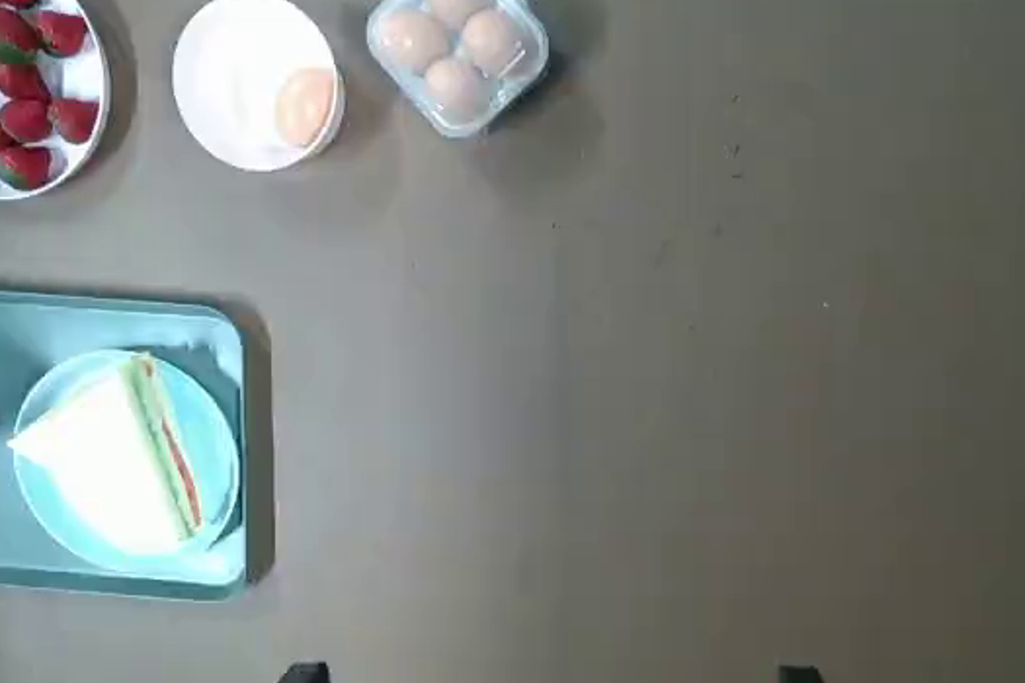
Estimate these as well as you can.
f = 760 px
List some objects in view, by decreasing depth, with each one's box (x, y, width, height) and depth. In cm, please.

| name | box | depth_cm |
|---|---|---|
| light blue plate | [14, 349, 226, 233] | 60.6 |
| sandwich | [10, 353, 195, 203] | 57.3 |
| red strawberry | [49, 98, 51, 46] | 56.0 |
| red strawberry | [37, 10, 51, 47] | 55.0 |
| brown egg | [275, 68, 61, 80] | 54.0 |
| brown egg | [426, 57, 64, 68] | 51.7 |
| brown egg | [377, 10, 74, 64] | 50.8 |
| brown egg | [463, 8, 64, 70] | 50.6 |

